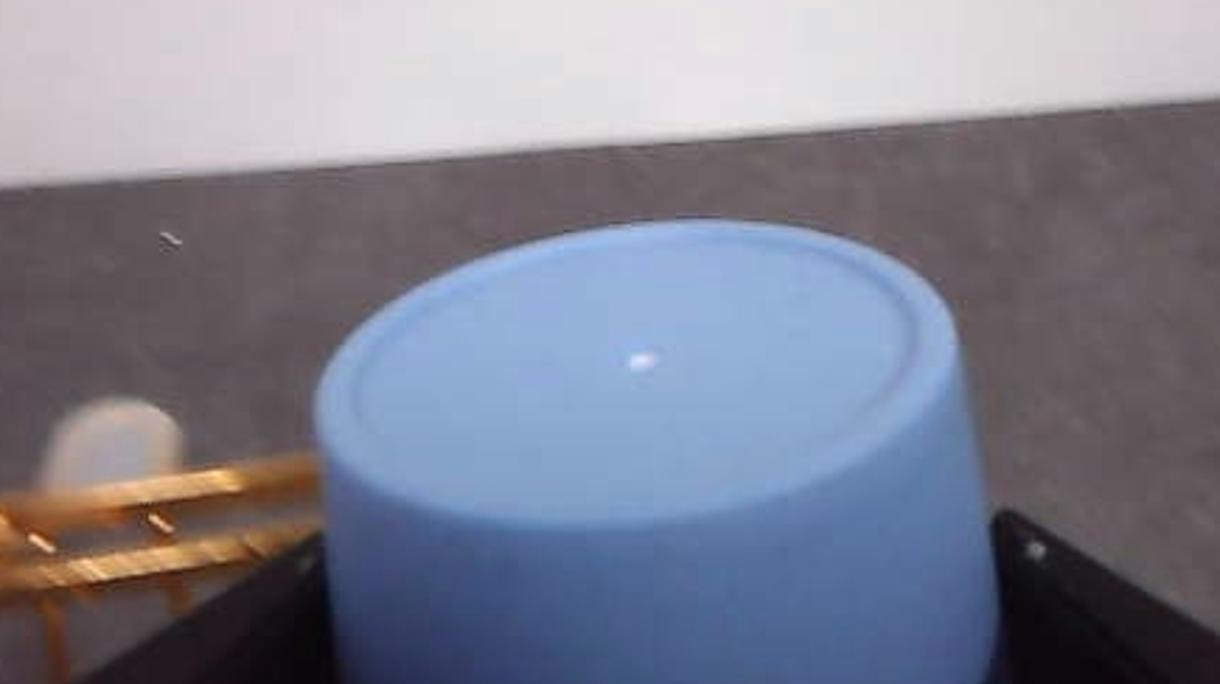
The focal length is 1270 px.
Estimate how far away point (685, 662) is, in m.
0.093
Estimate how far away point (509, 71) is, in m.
0.608
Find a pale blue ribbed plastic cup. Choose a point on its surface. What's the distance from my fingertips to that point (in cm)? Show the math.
Where the fingertips would meet: at (673, 558), depth ≈ 13.3 cm
Pale blue ribbed plastic cup: at (663, 587), depth ≈ 9.2 cm
Forward = object depth - fingertip depth = 9.2 - 13.3 = -4.1 cm
Right of the fingertips ≈ -0.1 cm
Down from the fingertips ≈ -0.6 cm
Distance = sqrt(forward^2 + right^2 + down^2) = sqrt((-4.1)^2 + (-0.1)^2 + (-0.6)^2) = 4.1 cm
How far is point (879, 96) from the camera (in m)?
0.649
